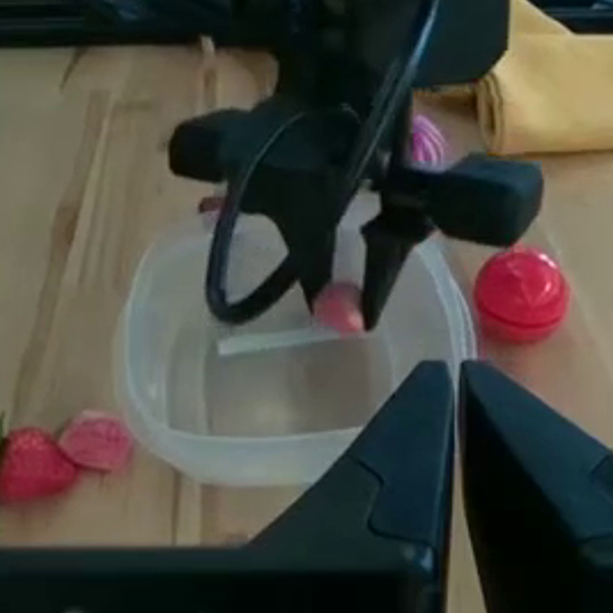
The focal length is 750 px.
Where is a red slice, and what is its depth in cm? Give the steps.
Location: (97, 439)
Edges: (69, 422), (128, 461)
Size in the image = √((128 - 69)² + (461 - 422)²) = 71 px
Real size ≈ 3.5 cm
Distance = focal length · real size / size in the image = 750 · 3.5 / 71 = 37.0 cm
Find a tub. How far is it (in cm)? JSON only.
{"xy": [194, 389], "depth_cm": 39.5}
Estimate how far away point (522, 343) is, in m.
0.432
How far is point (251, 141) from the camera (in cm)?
29.5
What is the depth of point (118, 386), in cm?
38.2
